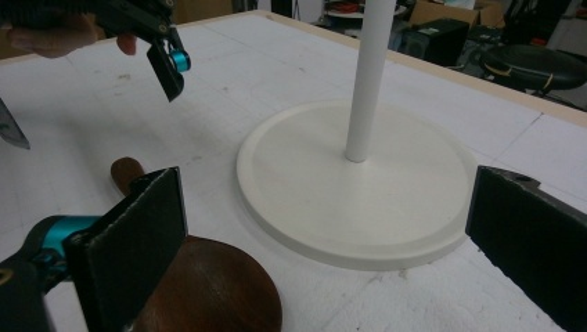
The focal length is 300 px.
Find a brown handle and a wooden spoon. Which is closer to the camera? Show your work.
Brown handle: at (128, 170), depth ≈ 24.7 cm
Wooden spoon: at (215, 293), depth ≈ 16.6 cm
Comparison: 16.6 < 24.7
Closer to the camera: wooden spoon
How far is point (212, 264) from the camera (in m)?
0.178
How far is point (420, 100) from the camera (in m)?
0.364
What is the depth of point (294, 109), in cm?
32.5
